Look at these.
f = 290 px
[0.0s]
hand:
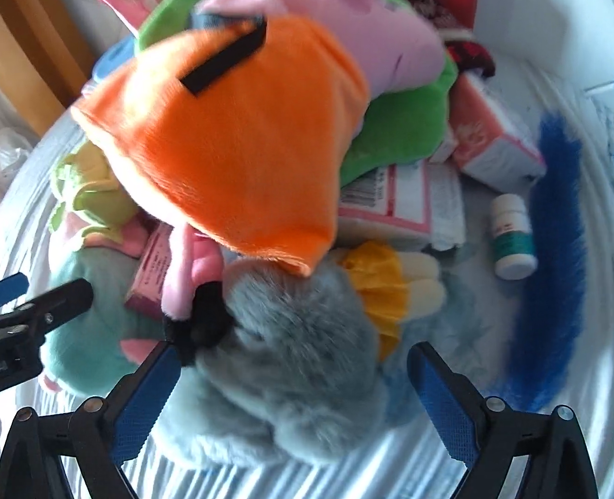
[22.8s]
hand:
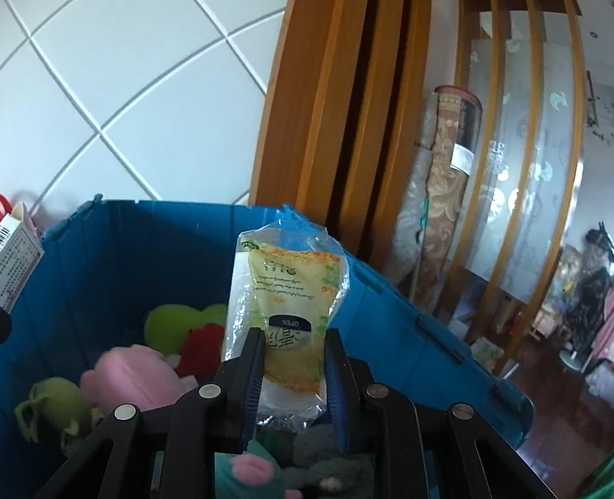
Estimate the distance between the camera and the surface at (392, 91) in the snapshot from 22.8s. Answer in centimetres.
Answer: 74.8 centimetres
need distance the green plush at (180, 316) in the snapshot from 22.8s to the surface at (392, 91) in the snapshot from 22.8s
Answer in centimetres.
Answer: 82.6 centimetres
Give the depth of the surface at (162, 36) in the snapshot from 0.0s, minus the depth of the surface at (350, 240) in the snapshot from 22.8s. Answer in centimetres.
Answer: -73.4 centimetres
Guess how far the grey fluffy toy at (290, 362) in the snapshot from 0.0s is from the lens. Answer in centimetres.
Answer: 10.0 centimetres
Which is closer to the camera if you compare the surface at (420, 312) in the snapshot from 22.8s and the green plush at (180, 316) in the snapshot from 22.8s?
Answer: the surface at (420, 312) in the snapshot from 22.8s
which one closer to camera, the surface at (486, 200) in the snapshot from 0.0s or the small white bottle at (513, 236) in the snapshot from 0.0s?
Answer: the small white bottle at (513, 236) in the snapshot from 0.0s
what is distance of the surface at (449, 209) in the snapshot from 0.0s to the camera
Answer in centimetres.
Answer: 18.1 centimetres
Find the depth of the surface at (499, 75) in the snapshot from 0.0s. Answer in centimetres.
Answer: 28.8 centimetres
